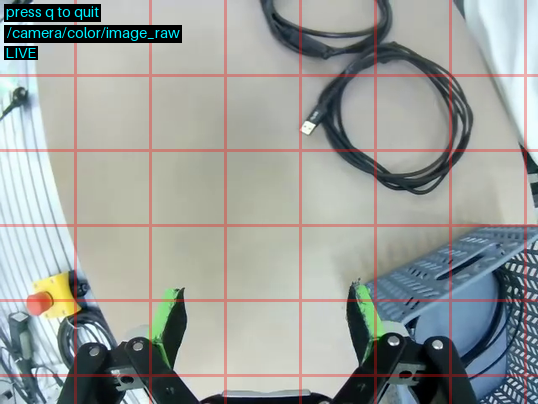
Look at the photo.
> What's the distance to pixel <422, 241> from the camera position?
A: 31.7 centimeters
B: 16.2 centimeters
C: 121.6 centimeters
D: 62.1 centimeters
A
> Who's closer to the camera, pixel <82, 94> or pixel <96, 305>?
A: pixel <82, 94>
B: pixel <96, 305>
A
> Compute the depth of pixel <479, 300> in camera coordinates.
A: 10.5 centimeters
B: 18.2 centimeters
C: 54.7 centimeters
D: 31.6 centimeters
D
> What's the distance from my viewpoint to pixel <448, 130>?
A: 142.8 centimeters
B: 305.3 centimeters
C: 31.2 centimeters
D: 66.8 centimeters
C
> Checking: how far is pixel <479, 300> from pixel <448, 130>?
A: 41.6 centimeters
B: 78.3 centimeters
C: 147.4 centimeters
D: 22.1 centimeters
D
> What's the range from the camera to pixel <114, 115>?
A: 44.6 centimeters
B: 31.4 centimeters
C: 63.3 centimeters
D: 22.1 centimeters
B
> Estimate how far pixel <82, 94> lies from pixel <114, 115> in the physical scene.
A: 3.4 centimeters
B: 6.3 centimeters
B
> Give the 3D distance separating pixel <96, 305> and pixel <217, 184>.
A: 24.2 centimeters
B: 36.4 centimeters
B
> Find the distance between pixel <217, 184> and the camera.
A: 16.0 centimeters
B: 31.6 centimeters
B
